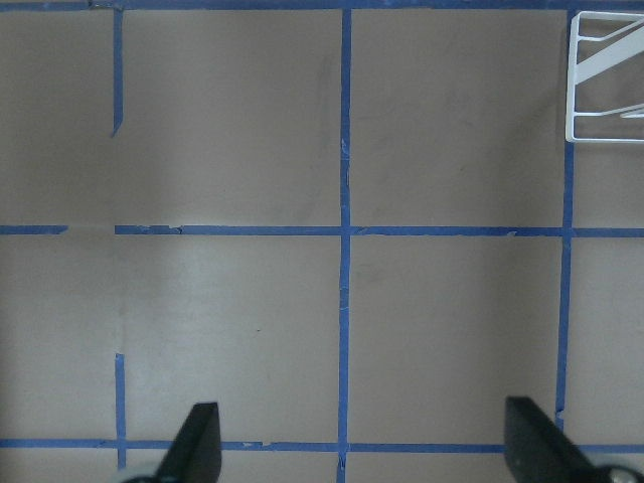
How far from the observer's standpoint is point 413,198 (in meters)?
0.50

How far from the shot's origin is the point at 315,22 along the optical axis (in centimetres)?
49.2

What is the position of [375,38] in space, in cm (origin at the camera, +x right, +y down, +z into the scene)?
(5.4, -21.3, 49.2)

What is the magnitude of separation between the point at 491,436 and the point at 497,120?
344mm

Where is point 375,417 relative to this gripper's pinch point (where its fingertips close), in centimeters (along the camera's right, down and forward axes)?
(4.5, 13.6, 35.6)

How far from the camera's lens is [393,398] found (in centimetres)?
51.4

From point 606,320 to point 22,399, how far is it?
650mm

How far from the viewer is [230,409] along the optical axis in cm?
51.7

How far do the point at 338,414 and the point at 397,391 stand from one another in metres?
0.07

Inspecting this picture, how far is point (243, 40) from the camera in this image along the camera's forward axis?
494mm

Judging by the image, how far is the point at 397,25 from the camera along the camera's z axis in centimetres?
49.1

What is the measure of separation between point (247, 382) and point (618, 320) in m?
0.41

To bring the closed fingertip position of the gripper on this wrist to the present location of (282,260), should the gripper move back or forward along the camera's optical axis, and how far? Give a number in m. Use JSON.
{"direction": "forward", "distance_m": 0.347}

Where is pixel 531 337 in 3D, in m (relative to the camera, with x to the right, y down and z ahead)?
(0.226, 0.105, 0.509)

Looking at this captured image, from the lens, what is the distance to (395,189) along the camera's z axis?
1.644 feet

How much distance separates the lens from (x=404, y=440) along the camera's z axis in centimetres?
51.7

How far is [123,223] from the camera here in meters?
0.51

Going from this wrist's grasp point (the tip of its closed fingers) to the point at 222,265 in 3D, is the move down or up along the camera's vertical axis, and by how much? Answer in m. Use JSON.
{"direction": "up", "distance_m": 0.032}

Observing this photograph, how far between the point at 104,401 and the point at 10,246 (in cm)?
20.0

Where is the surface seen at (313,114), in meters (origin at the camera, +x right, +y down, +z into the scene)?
(-0.011, -0.135, 0.498)

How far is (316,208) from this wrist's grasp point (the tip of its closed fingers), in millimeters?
356

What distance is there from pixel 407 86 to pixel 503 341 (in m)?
0.29
